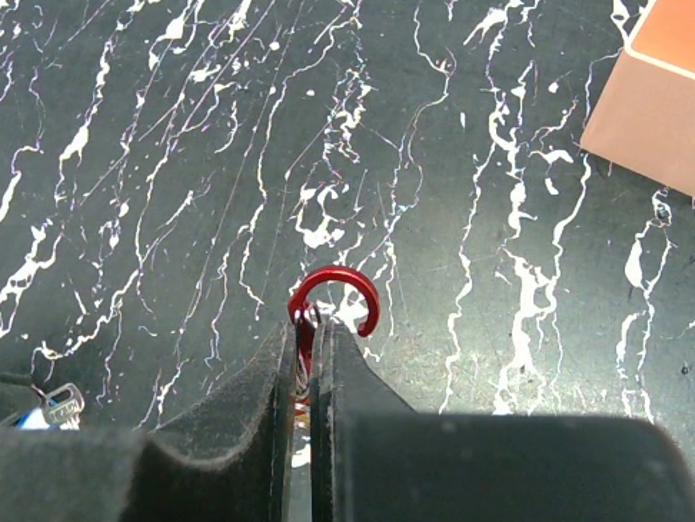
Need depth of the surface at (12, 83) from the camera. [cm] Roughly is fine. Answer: roughly 42 cm
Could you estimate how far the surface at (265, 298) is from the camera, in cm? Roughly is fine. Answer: roughly 34 cm
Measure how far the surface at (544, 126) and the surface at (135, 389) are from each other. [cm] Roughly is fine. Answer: roughly 29 cm
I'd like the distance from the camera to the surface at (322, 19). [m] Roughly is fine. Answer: roughly 0.39 m
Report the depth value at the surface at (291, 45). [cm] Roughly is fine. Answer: roughly 39 cm
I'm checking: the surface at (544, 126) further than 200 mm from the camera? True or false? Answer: true
